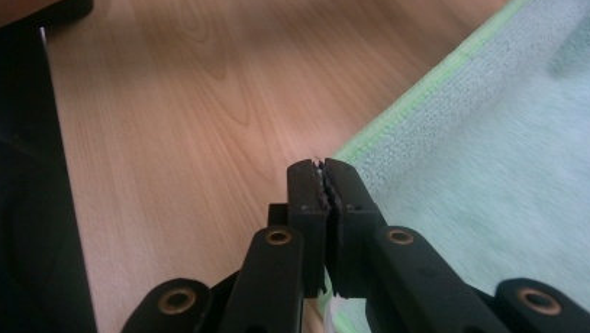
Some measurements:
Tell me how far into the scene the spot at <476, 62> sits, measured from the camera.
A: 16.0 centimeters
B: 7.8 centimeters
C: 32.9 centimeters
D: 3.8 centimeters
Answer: A
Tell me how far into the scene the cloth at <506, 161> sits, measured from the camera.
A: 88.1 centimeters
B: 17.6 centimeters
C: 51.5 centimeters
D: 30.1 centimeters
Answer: B
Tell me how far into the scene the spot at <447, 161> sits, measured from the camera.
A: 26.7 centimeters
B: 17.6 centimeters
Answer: B
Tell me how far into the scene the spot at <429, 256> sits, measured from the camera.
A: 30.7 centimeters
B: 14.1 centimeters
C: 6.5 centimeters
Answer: C
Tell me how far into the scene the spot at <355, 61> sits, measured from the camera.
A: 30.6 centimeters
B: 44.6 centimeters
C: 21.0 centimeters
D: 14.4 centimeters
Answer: C
